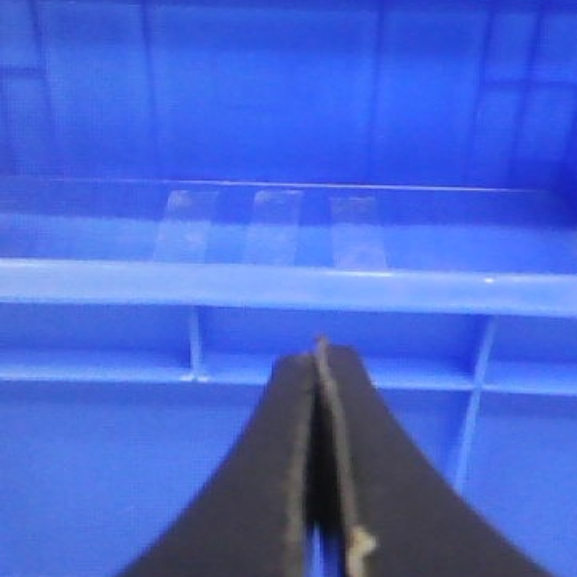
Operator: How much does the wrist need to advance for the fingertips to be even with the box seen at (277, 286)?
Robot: 5.1 cm.
